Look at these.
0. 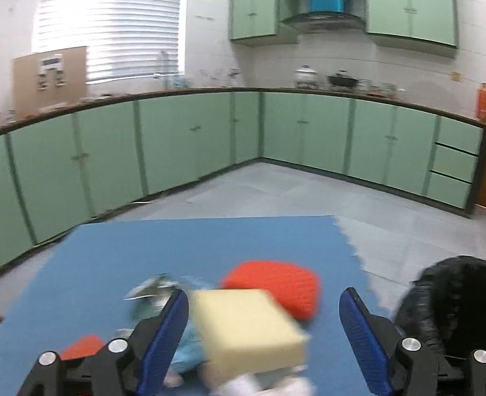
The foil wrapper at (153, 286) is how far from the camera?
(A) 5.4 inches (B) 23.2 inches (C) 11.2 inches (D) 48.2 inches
C

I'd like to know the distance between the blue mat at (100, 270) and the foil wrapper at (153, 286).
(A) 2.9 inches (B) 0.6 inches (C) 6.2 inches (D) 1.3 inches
C

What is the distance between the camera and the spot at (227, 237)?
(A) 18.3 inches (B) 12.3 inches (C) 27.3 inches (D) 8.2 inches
A

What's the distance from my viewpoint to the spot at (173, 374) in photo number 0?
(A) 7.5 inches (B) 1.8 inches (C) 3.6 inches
A

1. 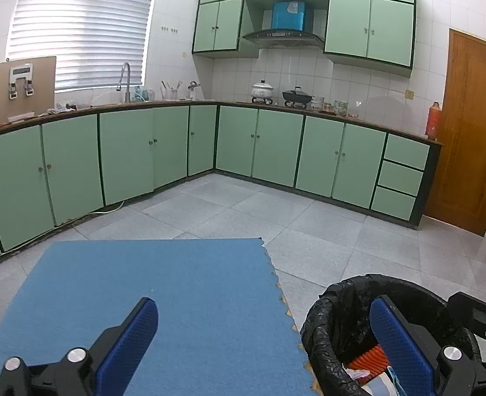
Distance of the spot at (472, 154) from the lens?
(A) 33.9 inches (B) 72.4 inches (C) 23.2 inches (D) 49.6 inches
B

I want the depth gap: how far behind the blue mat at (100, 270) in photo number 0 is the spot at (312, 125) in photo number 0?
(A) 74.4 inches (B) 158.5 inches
A

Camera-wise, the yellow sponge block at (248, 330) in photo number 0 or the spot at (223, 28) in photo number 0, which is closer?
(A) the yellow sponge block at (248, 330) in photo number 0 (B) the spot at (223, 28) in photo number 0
A

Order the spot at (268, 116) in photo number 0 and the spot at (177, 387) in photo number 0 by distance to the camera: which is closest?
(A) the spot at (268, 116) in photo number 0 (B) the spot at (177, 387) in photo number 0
B

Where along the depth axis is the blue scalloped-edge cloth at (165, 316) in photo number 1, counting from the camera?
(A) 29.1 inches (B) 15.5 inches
B

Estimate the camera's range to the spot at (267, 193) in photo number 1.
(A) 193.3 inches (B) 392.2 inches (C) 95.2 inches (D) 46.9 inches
C

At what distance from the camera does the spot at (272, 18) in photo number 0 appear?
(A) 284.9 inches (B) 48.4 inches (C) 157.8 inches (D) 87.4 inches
D

